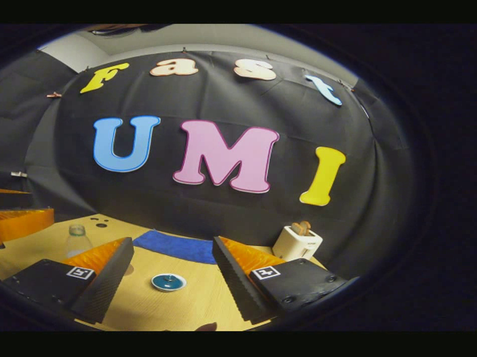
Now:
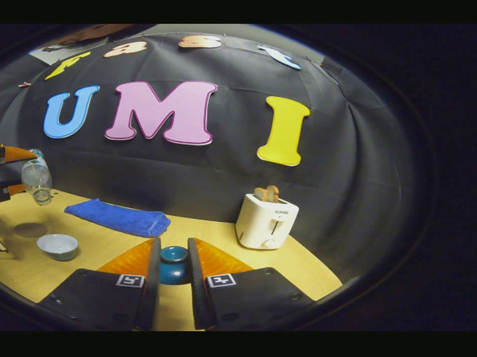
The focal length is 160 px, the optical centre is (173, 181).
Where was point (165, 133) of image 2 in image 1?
[232, 182]
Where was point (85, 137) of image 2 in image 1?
[148, 175]
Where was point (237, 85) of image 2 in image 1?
[294, 132]
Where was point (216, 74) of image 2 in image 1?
[275, 117]
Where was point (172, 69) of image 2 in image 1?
[235, 107]
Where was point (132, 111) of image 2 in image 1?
[201, 156]
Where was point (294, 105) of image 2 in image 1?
[335, 154]
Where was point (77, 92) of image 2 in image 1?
[132, 121]
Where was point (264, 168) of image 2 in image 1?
[301, 208]
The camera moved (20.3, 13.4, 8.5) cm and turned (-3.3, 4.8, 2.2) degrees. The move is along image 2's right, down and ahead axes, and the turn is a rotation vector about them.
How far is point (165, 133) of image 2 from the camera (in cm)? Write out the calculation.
Same point in image 1: (232, 182)
Lens distortion: too large to triangulate
Depth by eye ~ 52.8 cm
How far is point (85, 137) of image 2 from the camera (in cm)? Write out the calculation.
Same point in image 1: (148, 175)
Lens distortion: too large to triangulate
Depth by eye ~ 59.2 cm
